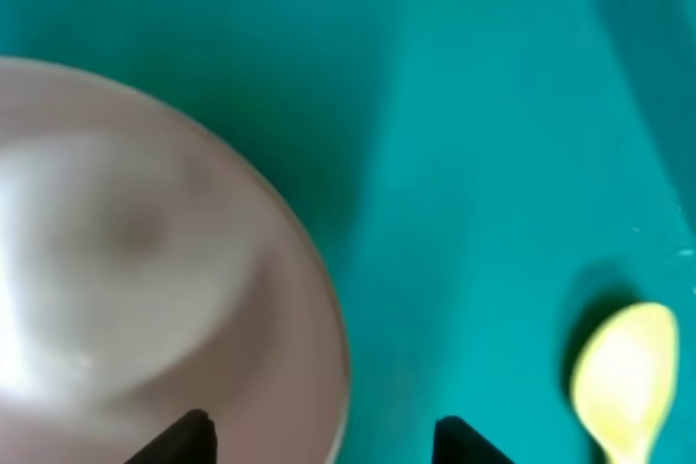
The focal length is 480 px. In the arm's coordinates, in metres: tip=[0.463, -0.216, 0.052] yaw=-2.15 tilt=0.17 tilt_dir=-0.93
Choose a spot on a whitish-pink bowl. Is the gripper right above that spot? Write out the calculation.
Whitish-pink bowl: at (77, 272)
Where the gripper would land: (315, 330)
Offset right in the picture ≈ -0.065 m
Offset up in the picture ≈ 0.021 m
Picture right, in the arm's axes = (cos(yaw), sin(yaw)) = (cos(-2.15), sin(-2.15)) = (-0.547, -0.837)
Picture up, in the arm's axes = (-sin(yaw), cos(yaw)) = (0.837, -0.547)
Move = offset right × picture right + offset up × picture up = -0.065 × (-0.547, -0.837) + 0.021 × (0.837, -0.547) = (0.053, 0.043) m
New position = tip + move = (0.463, -0.216) + (0.053, 0.043) = (0.516, -0.173) m
Distance to move = √(0.053² + 0.043²) = 0.068 m
Lined up (within 0.02 m)? 0.068 ≥ 0.02, so no
